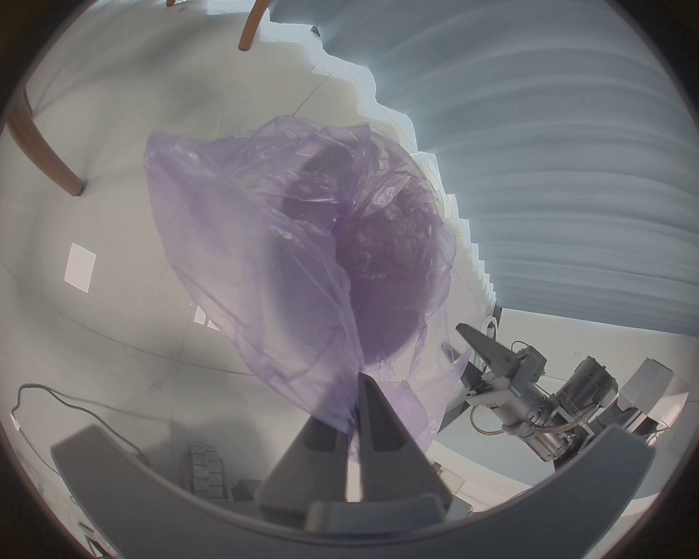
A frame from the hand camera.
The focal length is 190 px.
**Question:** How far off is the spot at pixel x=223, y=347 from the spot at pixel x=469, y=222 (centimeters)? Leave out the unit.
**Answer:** 109.9

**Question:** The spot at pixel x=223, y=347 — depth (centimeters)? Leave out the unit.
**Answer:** 28.8

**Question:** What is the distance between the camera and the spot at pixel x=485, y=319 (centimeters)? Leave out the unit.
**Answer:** 140.4

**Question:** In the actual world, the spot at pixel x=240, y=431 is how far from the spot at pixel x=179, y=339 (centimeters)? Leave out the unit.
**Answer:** 24.6

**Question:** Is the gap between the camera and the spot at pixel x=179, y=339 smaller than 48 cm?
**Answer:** yep

